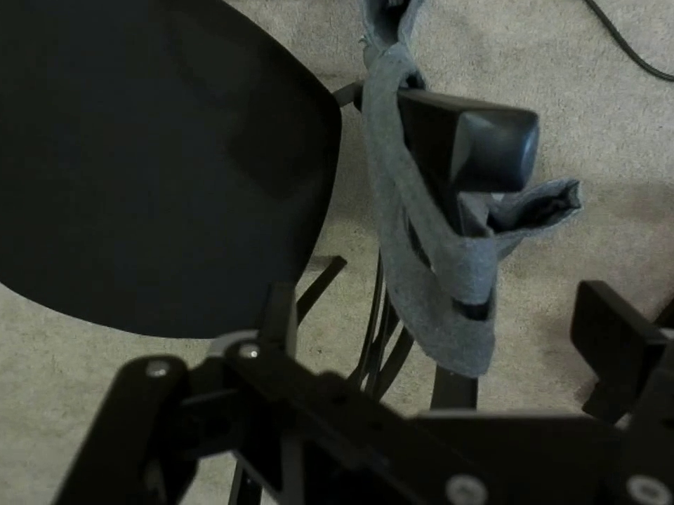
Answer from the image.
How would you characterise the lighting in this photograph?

The lighting is rather dim, leaving the dark objects in the scene with little visible detail.

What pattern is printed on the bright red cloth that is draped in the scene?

The draped cloth is not bright red but plain grey, with no printed pattern visible.

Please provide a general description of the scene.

The view looks down on a pale, textured floor with a large, smooth black surface with a rounded edge at the upper left. A grey cloth hangs over a dark object near the centre. Black mechanical parts with visible screws extend across the bottom of the view.

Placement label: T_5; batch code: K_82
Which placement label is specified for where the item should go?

T_5

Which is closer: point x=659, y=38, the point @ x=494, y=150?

The point @ x=494, y=150.

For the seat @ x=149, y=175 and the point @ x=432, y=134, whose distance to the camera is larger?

The seat.

